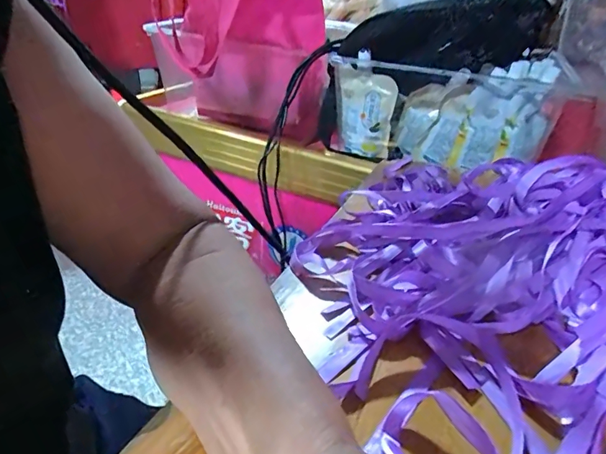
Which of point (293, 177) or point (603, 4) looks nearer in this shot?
point (293, 177)

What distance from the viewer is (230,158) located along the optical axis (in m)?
0.680

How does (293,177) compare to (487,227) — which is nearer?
(487,227)

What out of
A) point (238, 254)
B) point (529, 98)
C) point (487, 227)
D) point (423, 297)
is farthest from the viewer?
point (529, 98)

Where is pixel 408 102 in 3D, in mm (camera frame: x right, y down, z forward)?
(136, -160, 579)

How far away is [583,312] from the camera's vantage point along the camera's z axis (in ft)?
0.933

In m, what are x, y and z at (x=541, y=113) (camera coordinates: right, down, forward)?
(0.279, -0.132, 0.528)

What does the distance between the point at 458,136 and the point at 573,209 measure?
9.45 inches

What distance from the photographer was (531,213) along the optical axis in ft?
1.129

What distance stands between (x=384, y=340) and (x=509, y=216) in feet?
0.507

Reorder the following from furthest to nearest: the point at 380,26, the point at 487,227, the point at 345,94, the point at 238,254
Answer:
the point at 380,26 → the point at 345,94 → the point at 487,227 → the point at 238,254

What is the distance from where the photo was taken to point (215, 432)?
17.4 cm

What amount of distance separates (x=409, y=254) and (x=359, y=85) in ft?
1.084

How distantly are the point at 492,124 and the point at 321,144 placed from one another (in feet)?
0.748

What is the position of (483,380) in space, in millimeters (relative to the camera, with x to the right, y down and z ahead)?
(100, 85, 251)

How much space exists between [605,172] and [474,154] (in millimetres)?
198

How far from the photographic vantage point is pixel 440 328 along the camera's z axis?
27.1 cm

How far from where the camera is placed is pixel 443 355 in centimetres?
26.2

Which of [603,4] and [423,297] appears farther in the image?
[603,4]

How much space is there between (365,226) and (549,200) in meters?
0.142

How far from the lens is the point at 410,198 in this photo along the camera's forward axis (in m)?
0.413

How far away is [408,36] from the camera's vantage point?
792mm

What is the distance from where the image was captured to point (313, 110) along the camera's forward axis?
26.31 inches
